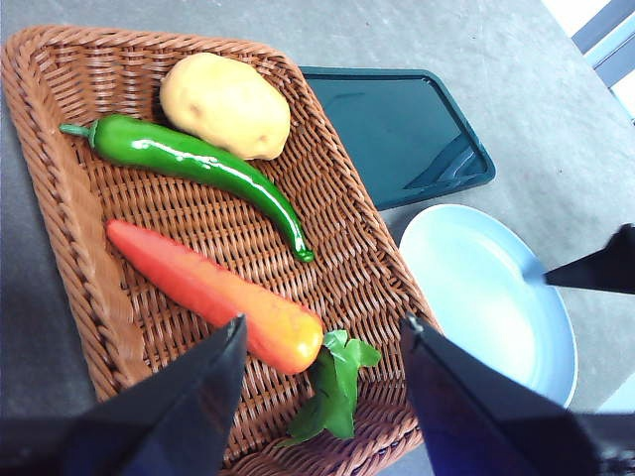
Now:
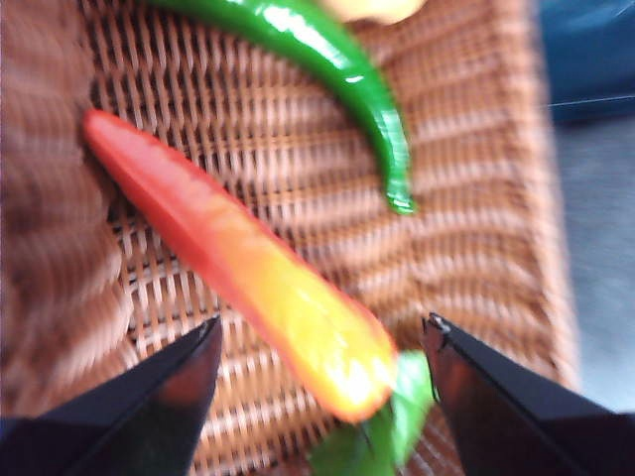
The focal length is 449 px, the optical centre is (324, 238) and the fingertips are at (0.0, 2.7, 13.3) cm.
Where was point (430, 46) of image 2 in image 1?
[297, 166]
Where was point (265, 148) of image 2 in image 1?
[213, 237]
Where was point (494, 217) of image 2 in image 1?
[363, 244]
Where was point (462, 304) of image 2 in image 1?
[365, 307]
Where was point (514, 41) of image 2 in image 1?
[339, 151]
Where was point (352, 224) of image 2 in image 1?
[279, 274]
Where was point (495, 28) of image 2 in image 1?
[328, 148]
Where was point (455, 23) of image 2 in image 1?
[308, 151]
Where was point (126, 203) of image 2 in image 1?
[134, 276]
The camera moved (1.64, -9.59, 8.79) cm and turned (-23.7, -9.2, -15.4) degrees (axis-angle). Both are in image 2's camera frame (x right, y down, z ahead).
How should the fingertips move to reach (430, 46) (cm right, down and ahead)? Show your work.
Same point in image 1: (297, 166)
Lens distortion: small
Corrected for the turn = (297, 166) rotated by (23.7, 9.2, 15.4) degrees = (423, -46)
Parallax in y = -46 - 46 = -92 px
Pixels from centre = -46 - 238 = -284 px
Depth = (focal length × move down - pixels from centre × move ahead) / parallax = (449 × (-9.59) - (-284) × 8.79) / (-92) = (-4305.91 - (-2496.36)) / (-92) = -1809.55 / (-92) = 19.7 cm
Right of the camera = (x - centre x) × depth / focal length = (430 - 324) × 19.7 / 449 = 4.7 cm
Down from the camera = (y - centre y) × depth / focal length = (46 - 238) × 19.7 / 449 = -8.4 cm
Offset = (right, down, depth) - fingertips = (4.7, -8.4, 19.7) - (0.0, 2.7, 13.3) = (4.7, -11.1, 6.4) cm
Between the fingers? no
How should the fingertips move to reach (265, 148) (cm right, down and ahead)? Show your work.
Same point in image 1: (213, 237)
Lens distortion: small
Corrected for the turn = (213, 237) rotated by (23.7, 9.2, 15.4) degrees = (311, 21)
Parallax in y = 21 - 148 = -127 px
Pixels from centre = 21 - 238 = -217 px
Depth = (focal length × move down - pixels from centre × move ahead) / parallax = (449 × (-9.59) - (-217) × 8.79) / (-127) = (-4305.91 - (-1907.43)) / (-127) = -2398.48 / (-127) = 18.9 cm
Right of the camera = (x - centre x) × depth / focal length = (265 - 324) × 18.9 / 449 = -2.5 cm
Down from the camera = (y - centre y) × depth / focal length = (148 - 238) × 18.9 / 449 = -3.8 cm
Offset = (right, down, depth) - fingertips = (-2.5, -3.8, 18.9) - (0.0, 2.7, 13.3) = (-2.5, -6.5, 5.6) cm
Between the fingers? no
